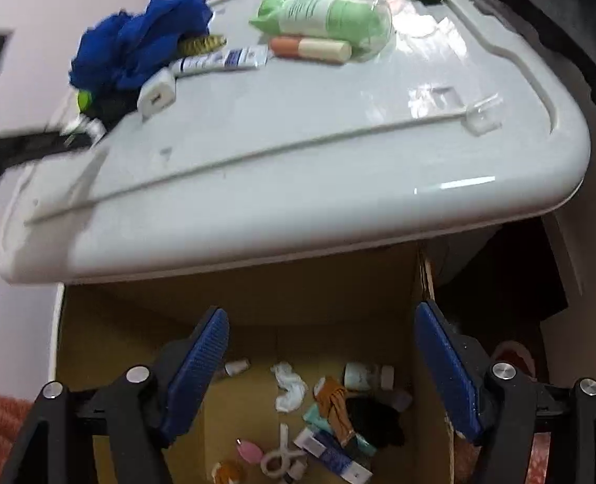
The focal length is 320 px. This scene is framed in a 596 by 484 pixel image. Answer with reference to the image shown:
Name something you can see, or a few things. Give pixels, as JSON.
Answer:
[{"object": "cardboard box", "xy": [246, 300]}]

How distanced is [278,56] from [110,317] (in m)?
0.356

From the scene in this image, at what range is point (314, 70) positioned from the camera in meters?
0.249

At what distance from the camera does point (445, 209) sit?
165 millimetres

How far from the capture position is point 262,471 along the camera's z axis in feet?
1.380

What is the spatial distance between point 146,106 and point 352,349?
0.426m

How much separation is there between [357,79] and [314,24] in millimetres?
70

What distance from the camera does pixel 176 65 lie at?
30.2 centimetres

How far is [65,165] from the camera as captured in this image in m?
0.315

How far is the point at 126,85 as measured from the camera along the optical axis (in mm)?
296

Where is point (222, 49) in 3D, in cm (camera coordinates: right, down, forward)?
(-9.0, -21.8, 31.3)

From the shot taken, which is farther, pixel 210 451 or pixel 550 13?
pixel 210 451

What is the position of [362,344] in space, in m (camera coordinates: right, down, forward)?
(0.095, 0.156, 0.465)

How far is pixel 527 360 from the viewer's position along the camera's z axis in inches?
15.17

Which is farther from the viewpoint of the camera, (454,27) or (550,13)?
(454,27)

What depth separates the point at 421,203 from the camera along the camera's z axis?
0.553 ft

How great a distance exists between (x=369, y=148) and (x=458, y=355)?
149mm
